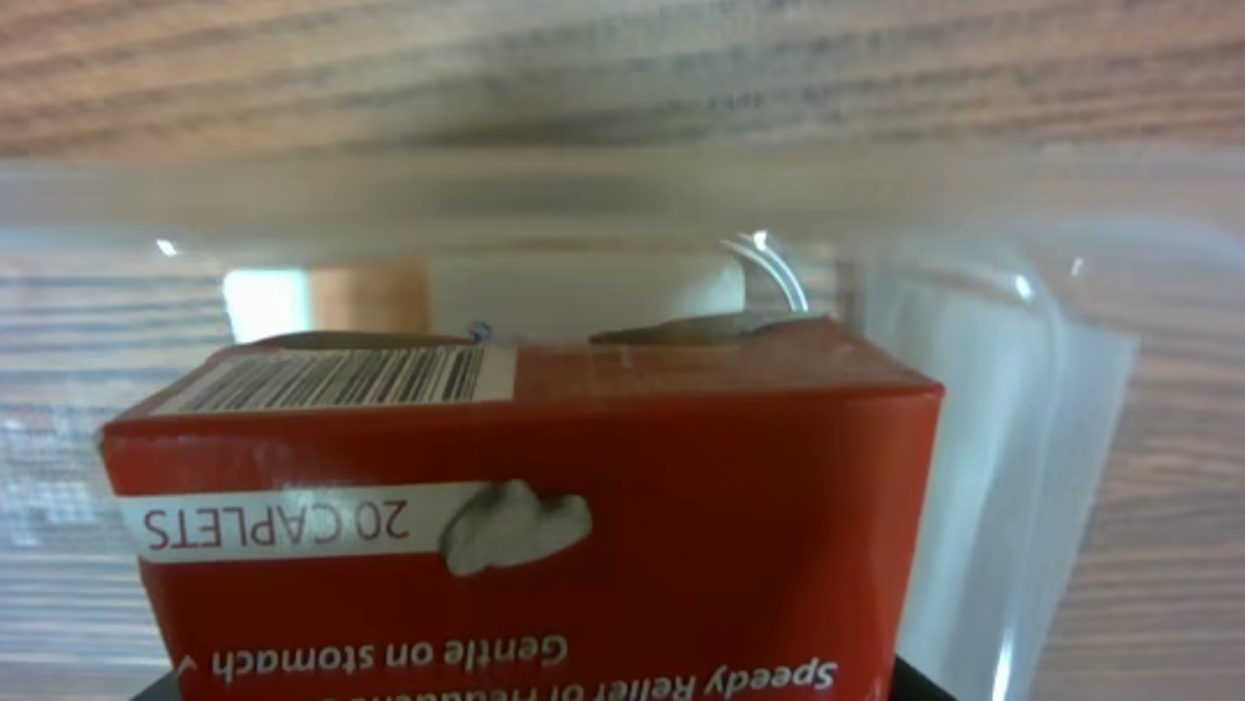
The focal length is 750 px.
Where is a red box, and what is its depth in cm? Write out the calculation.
Pixel: (526, 563)
Opposite edges: (142, 567), (910, 553)
Span in the image = √((910 - 142)² + (567 - 553)²) = 768 px
Real span ≈ 6.2 cm
Depth = focal length × real span / span in the image = 750 × 6.2 / 768 = 6.1 cm
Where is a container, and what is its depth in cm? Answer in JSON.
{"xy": [1061, 276], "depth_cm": 14.9}
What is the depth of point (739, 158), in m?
0.146
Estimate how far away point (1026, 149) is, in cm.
14.2
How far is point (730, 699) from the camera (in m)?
0.064
